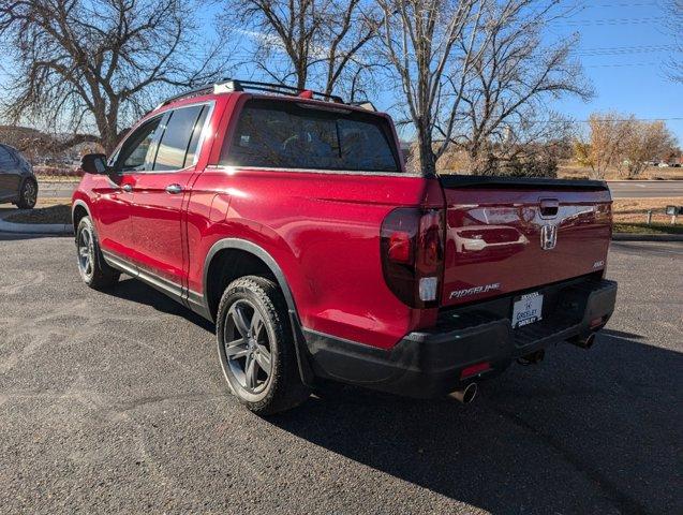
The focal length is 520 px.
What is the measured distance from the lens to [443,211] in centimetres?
229

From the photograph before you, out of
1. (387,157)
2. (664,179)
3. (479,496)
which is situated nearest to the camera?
(479,496)

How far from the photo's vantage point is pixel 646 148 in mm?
68500

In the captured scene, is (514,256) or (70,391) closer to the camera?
(514,256)

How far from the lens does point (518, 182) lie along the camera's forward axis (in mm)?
2666

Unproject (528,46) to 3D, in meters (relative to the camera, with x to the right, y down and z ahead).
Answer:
(5.44, -6.14, 15.23)

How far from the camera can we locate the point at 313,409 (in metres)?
3.24

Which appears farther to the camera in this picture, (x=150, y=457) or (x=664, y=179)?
(x=664, y=179)

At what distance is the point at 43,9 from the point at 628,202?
21.8 metres

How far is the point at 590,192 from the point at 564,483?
171 centimetres

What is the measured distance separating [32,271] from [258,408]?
491 centimetres

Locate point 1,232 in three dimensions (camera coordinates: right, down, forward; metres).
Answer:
(-6.49, -0.48, 9.98)

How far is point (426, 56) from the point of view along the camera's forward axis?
9578 millimetres

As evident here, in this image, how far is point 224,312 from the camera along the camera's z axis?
10.8 feet

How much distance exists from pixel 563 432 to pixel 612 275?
516 centimetres

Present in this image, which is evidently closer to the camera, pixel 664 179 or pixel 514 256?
pixel 514 256

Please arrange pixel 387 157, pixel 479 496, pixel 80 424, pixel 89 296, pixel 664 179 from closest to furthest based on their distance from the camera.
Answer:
1. pixel 479 496
2. pixel 80 424
3. pixel 387 157
4. pixel 89 296
5. pixel 664 179

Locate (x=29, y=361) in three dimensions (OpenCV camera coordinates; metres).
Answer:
(-2.26, 0.75, 3.79)

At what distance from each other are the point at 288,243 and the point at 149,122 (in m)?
2.65

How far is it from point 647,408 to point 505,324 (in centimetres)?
165

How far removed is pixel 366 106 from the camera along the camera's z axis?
4398 millimetres

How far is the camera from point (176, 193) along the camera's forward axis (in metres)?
3.71

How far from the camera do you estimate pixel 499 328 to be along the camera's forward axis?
8.00 ft
